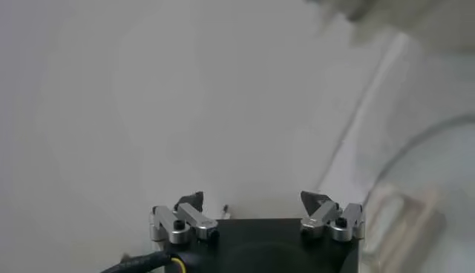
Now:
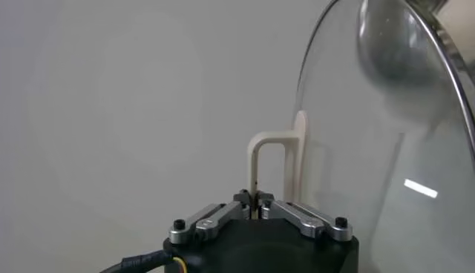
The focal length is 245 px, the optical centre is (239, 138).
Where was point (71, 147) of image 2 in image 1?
[80, 56]
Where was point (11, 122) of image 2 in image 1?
[40, 22]
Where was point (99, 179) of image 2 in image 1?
[94, 90]
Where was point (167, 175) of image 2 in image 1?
[150, 102]
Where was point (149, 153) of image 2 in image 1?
[141, 78]
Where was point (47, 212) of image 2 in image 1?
[44, 108]
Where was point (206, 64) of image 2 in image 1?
[207, 15]
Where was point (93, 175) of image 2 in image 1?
[90, 85]
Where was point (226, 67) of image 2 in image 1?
[222, 22]
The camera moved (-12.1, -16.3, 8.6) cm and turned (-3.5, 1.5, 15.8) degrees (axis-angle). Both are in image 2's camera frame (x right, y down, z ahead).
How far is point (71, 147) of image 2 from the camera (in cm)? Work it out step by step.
In image 1: (80, 56)
Lens distortion: small
With the camera's turn undone = (80, 56) rotated by (3.5, -1.5, -15.8) degrees = (49, 87)
Parallax in y = 87 − 147 = -60 px
Pixels from centre = 87 − 138 = -51 px
Depth = (focal length × move down − pixels from centre × move ahead) ÷ parallax = (245 × (-16.3) − (-51) × 8.6) ÷ (-60) = (-3993.5 − (-438.6)) ÷ (-60) = -3554.9 ÷ (-60) = 59.2 cm
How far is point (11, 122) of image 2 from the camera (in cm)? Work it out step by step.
In image 1: (40, 22)
Lens distortion: small
With the camera's turn undone = (40, 22) rotated by (3.5, -1.5, -15.8) degrees = (-4, 64)
Parallax in y = 64 − 122 = -58 px
Pixels from centre = 64 − 138 = -74 px
Depth = (focal length × move down − pixels from centre × move ahead) ÷ parallax = (245 × (-16.3) − (-74) × 8.6) ÷ (-58) = (-3993.5 − (-636.4)) ÷ (-58) = -3357.1 ÷ (-58) = 57.9 cm
